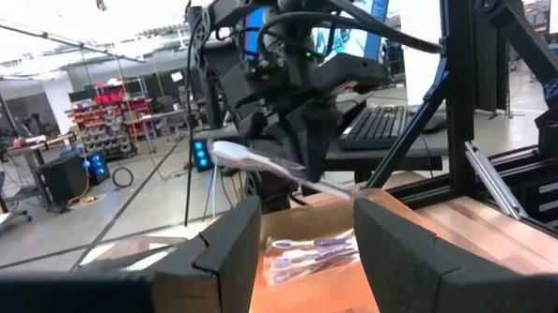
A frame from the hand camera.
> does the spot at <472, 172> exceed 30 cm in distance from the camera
yes
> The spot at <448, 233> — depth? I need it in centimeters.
47 cm
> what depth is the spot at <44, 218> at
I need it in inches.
139 in
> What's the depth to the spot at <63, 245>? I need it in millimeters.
2742 mm
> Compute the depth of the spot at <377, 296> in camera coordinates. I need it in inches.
3 in
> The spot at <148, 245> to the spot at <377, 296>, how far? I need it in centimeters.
47 cm
